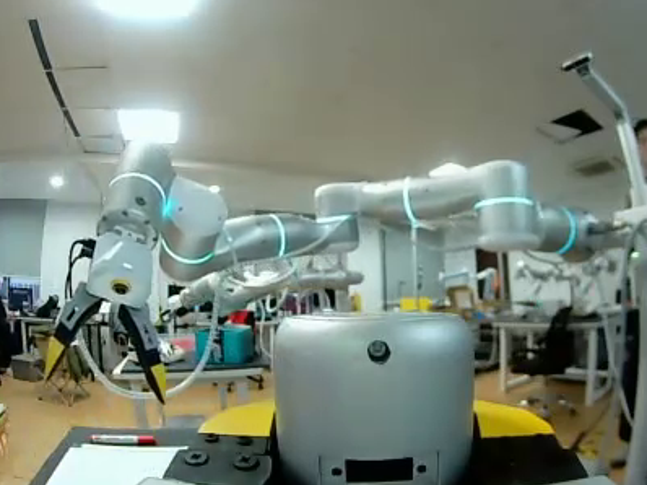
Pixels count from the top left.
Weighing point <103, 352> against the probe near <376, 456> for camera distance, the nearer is the probe near <376, 456>.
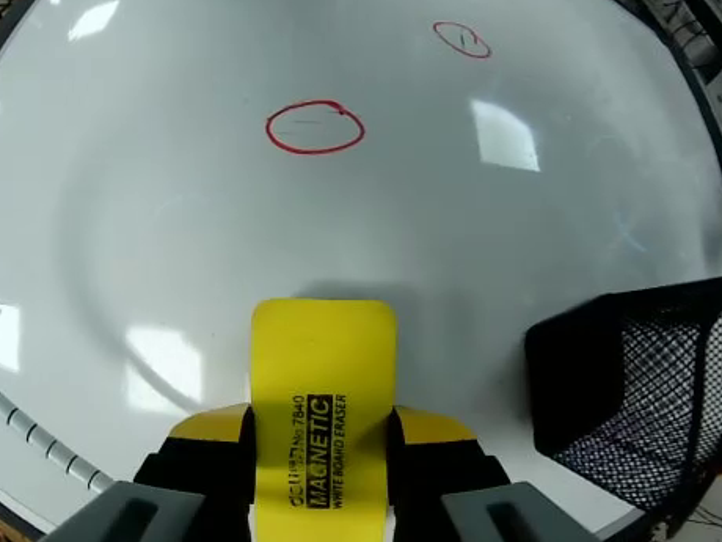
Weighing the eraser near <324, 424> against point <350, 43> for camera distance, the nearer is the eraser near <324, 424>.
